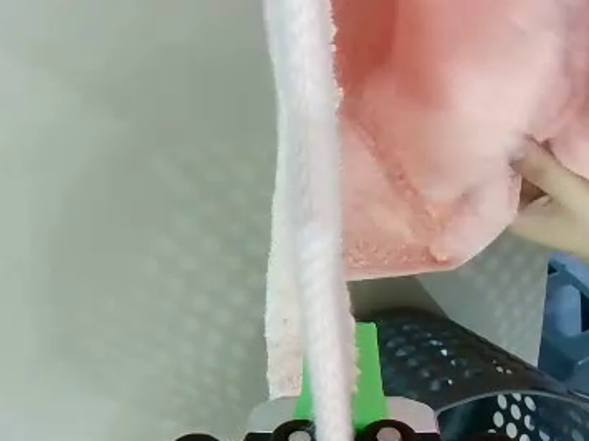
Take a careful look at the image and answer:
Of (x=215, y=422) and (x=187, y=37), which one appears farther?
(x=215, y=422)

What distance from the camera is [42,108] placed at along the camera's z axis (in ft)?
1.380

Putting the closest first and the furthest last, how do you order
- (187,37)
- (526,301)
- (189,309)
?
(187,37), (189,309), (526,301)

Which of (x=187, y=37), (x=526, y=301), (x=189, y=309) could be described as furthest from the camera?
(x=526, y=301)

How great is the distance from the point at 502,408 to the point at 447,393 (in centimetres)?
22.2

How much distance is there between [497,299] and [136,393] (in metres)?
0.342

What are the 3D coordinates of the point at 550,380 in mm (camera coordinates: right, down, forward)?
(160, 101, 343)

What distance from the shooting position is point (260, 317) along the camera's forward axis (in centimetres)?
49.8

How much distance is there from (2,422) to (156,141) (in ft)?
0.955

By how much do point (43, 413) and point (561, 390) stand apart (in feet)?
1.374

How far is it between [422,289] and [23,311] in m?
0.344

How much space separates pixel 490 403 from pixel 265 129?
328mm

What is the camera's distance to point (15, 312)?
0.455 metres

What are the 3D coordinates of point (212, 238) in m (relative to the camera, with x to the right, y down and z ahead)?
(-0.065, 0.014, 0.473)

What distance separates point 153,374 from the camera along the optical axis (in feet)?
1.612

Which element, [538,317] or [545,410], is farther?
[538,317]

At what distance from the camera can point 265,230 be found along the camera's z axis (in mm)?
479

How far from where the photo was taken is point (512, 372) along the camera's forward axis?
1.135 ft

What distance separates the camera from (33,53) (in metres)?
0.410

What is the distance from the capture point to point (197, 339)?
49.1 centimetres

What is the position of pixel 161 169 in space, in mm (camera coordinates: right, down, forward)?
(-102, -39, 451)

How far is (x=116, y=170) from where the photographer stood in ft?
1.458

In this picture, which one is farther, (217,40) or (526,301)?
(526,301)
